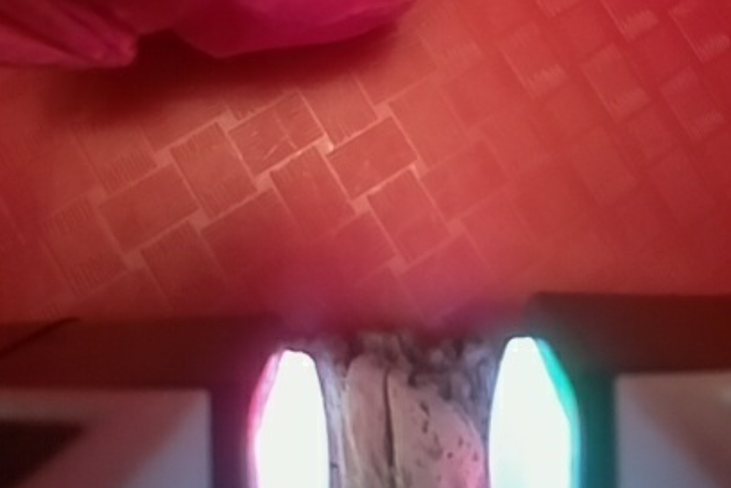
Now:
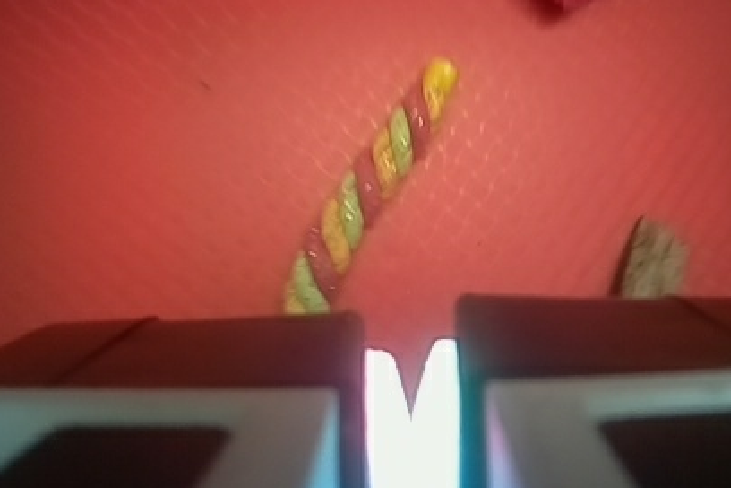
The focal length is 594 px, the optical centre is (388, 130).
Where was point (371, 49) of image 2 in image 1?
out of view
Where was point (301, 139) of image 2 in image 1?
out of view
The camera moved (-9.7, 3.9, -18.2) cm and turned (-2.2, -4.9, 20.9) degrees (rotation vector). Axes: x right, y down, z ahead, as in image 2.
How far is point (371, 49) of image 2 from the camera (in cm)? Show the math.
Same point in image 1: out of view, so can't triangulate
Depth ≈ 23.4 cm
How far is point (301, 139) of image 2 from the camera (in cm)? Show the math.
Same point in image 1: out of view, so can't triangulate
Depth ≈ 22.8 cm
